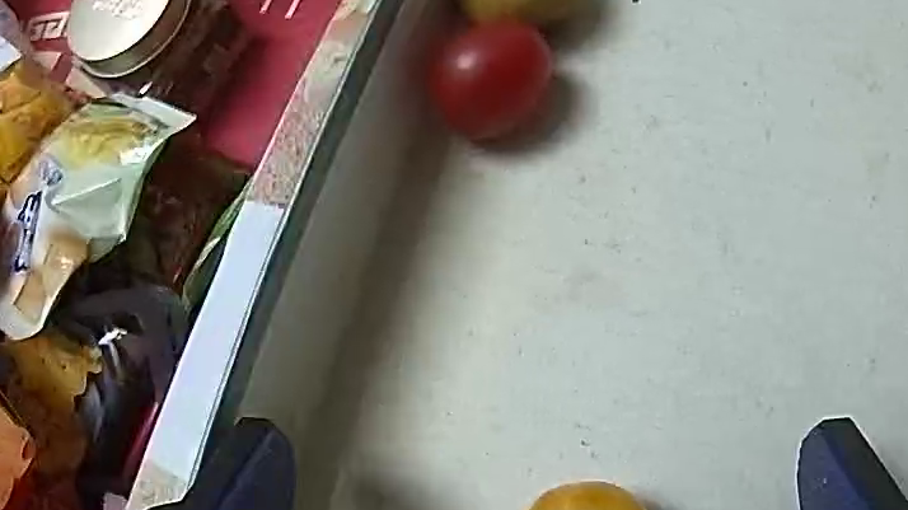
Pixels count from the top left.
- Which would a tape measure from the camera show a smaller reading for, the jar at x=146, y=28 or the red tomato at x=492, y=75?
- The red tomato.
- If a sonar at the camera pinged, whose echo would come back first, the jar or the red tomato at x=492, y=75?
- The red tomato.
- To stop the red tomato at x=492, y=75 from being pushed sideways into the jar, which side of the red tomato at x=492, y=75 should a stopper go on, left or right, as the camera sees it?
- Left.
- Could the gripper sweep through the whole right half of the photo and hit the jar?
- No.
